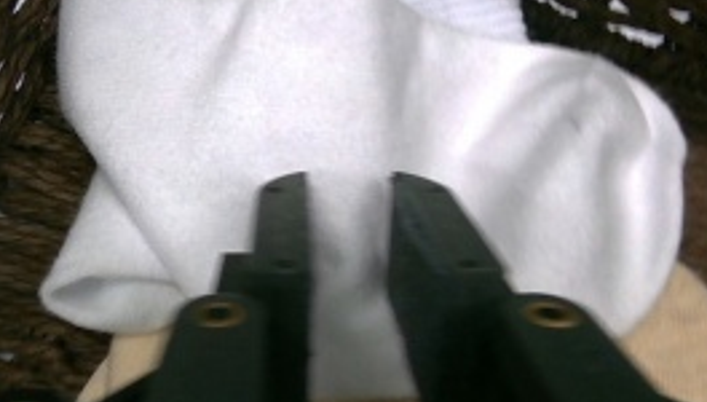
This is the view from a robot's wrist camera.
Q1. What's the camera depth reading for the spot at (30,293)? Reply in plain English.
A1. The camera sees the spot at (30,293) at a depth of 13.2 cm.

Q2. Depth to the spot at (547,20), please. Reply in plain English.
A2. The spot at (547,20) lies at roughly 16.5 cm from the camera.

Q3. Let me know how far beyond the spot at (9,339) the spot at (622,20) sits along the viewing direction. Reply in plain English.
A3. In this image, the spot at (622,20) is behind the spot at (9,339) by roughly 3.2 cm.

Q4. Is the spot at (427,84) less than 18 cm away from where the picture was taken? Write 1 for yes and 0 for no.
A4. 1

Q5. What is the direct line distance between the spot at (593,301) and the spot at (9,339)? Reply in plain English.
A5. Measured in 3D, the distance from the spot at (593,301) to the spot at (9,339) is 12.4 cm.

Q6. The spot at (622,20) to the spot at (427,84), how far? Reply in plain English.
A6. From the spot at (622,20) to the spot at (427,84) it is 7.5 cm.

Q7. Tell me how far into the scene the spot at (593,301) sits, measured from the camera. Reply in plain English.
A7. The spot at (593,301) appears at a camera distance of 10.4 cm.

